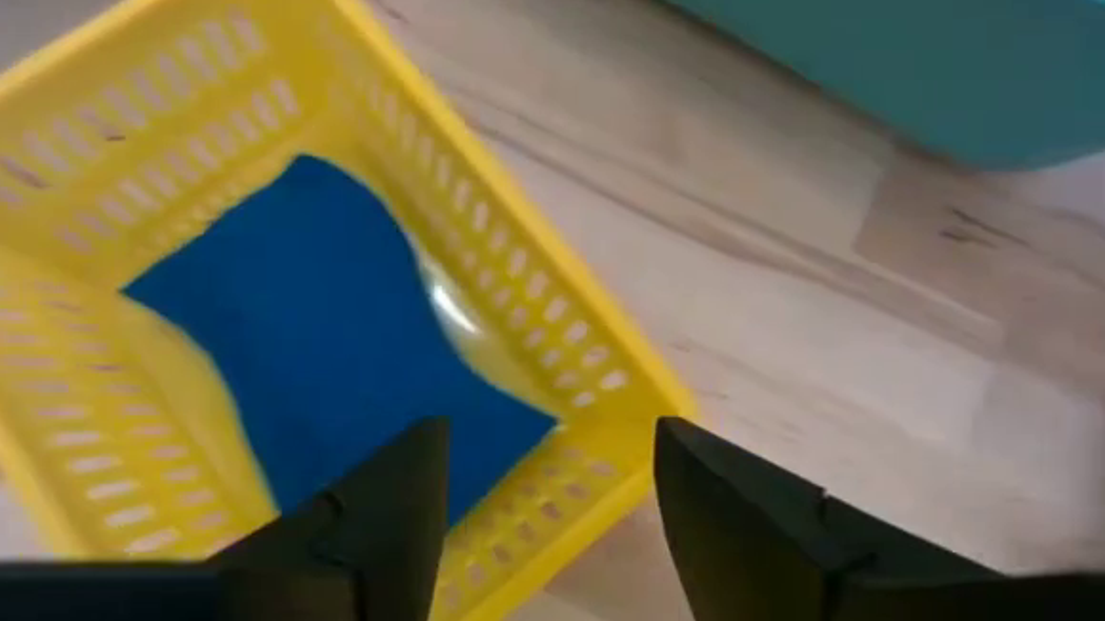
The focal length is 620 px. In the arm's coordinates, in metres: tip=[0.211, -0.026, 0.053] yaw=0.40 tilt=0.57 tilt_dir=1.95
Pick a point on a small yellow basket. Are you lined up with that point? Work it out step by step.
Small yellow basket: at (534, 360)
Where the gripper would land: (532, 448)
Error right in the image ≈ 0.001 m
Error up in the image ≈ 0.023 m
Image right, in the arm's axes = (cos(yaw), sin(yaw)) = (cos(0.40), sin(0.40)) = (0.921, 0.389)
Image up, in the arm's axes = (-sin(yaw), cos(yaw)) = (-0.389, 0.921)
Move = error right × image right + error up × image up = 0.001 × (0.921, 0.389) + 0.023 × (-0.389, 0.921) = (-0.008, 0.022) m
Goal = tip + move = (0.211, -0.026) + (-0.008, 0.022) = (0.203, -0.004) m
Length of the move = √((-0.008)² + 0.022²) = 0.023 m
Lined up (within 0.02 m)? 0.023 ≥ 0.02, so no
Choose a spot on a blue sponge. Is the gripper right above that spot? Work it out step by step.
Blue sponge: at (315, 351)
Where the gripper would land: (532, 448)
Error right in the image ≈ -0.059 m
Error up in the image ≈ 0.026 m
Image right, in the arm's axes = (cos(yaw), sin(yaw)) = (cos(0.40), sin(0.40)) = (0.921, 0.389)
Image up, in the arm's axes = (-sin(yaw), cos(yaw)) = (-0.389, 0.921)
Move = error right × image right + error up × image up = -0.059 × (0.921, 0.389) + 0.026 × (-0.389, 0.921) = (-0.064, 0.001) m
Goal = tip + move = (0.211, -0.026) + (-0.064, 0.001) = (0.147, -0.025) m
Length of the move = √((-0.064)² + 0.001²) = 0.064 m
Lined up (within 0.02 m)? 0.064 ≥ 0.02, so no
